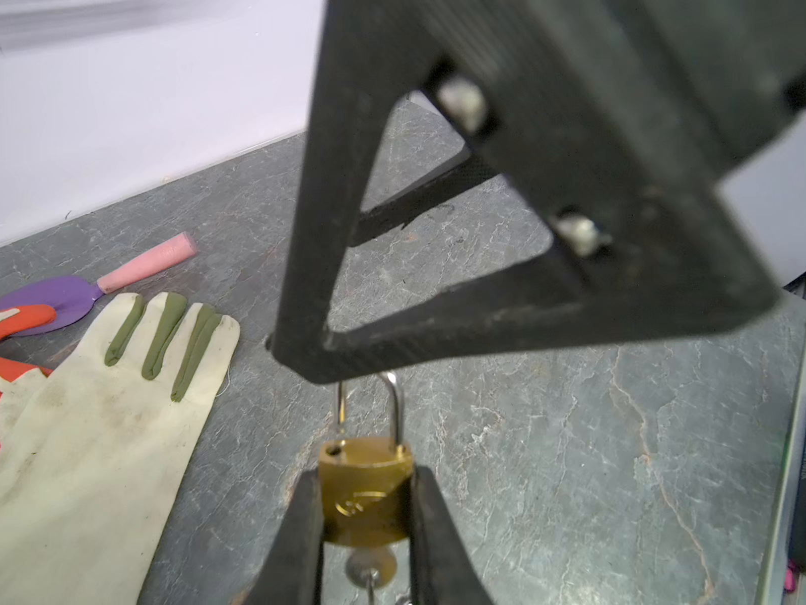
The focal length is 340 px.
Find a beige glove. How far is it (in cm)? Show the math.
Position in the image: (62, 522)
Endpoints: (13, 426), (164, 523)
Apparent span = sqrt((164 - 13)^2 + (523 - 426)^2) = 179 px
Physical span: about 13.3 cm
Depth = focal length * physical span / apparent span = 340 * 13.3 / 179 = 25.3 cm
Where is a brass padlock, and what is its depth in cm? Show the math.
Position in the image: (364, 465)
Endpoints: (318, 464), (412, 456)
Apparent span = sqrt((412 - 318)^2 + (464 - 456)^2) = 94 px
Physical span: about 2.4 cm
Depth = focal length * physical span / apparent span = 340 * 2.4 / 94 = 8.7 cm
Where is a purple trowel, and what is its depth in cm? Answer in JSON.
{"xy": [66, 293], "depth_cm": 35.9}
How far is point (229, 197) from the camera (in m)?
0.48
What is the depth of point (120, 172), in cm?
47.4
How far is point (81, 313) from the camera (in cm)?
34.6
